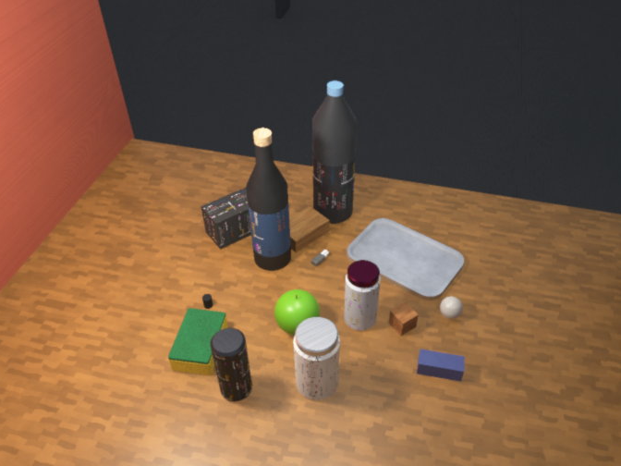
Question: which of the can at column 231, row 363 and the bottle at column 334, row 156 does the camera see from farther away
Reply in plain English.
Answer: The bottle is the more distant one.

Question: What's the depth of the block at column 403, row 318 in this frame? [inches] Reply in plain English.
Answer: Approximately 40.6 inches.

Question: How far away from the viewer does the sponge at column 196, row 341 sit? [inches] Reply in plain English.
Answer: It's about 39.3 inches away.

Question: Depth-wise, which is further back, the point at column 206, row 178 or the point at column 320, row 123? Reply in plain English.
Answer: It's the point at column 206, row 178.

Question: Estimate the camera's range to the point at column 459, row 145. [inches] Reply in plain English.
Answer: The depth is 108.0 inches.

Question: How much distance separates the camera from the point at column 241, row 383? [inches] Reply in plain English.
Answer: I'd estimate 36.4 inches.

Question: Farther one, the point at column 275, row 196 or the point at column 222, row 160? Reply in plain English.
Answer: The point at column 222, row 160 sits farther back.

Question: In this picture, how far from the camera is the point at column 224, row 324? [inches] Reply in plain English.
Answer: 40.9 inches.

